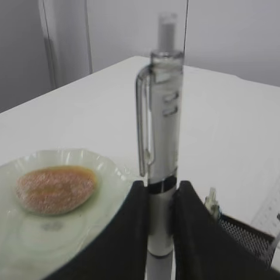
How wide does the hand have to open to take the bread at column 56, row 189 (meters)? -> 0.072
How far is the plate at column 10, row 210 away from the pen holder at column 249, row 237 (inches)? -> 13.4
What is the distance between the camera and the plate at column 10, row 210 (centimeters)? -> 42.6
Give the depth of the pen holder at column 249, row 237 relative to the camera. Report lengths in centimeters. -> 29.3
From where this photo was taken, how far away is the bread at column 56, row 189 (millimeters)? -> 418
